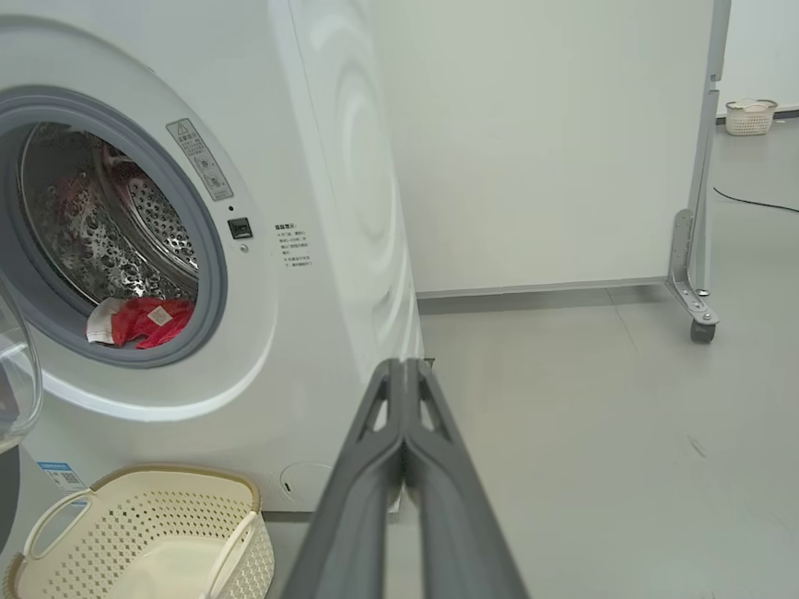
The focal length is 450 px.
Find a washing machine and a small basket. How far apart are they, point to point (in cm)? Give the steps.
Washing machine: at (141, 139), depth ≈ 42.1 cm
Small basket: at (146, 583), depth ≈ 63.3 cm
Difference in the image plane ≈ 53.7 cm
Depth difference = 63.3 - 42.1 = 21.2 cm
Distance = √(difference in the image plane² + depth difference²) = √(53.7² + 21.2²) = 57.7 cm
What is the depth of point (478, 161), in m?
0.864
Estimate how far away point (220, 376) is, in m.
0.570
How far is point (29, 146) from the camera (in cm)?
51.1
